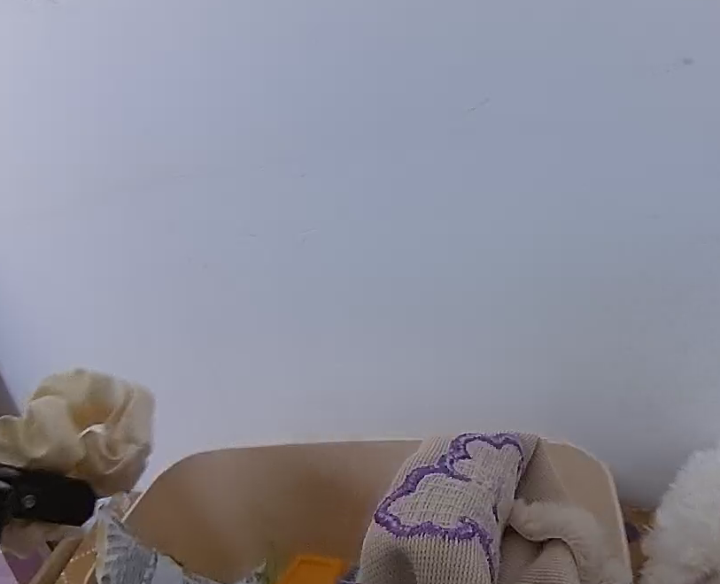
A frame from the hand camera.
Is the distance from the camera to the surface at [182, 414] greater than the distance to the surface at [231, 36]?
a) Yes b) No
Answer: a)
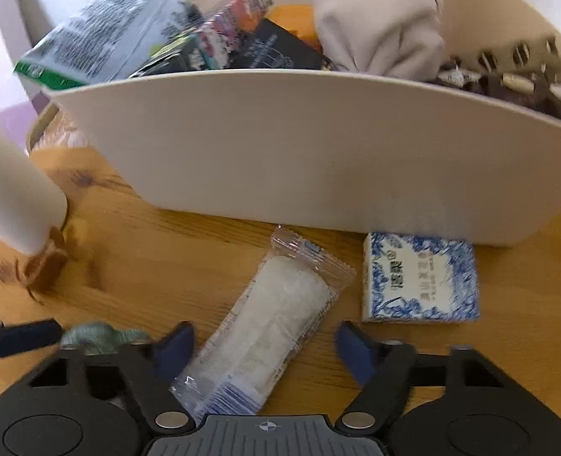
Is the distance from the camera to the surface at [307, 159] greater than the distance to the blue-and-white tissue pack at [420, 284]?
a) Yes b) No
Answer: b)
